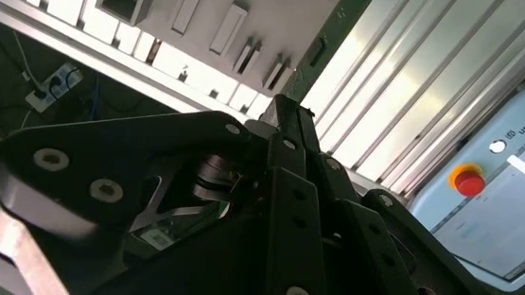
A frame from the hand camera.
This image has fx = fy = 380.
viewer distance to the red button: 41.6 cm.
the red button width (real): 3.1 cm.
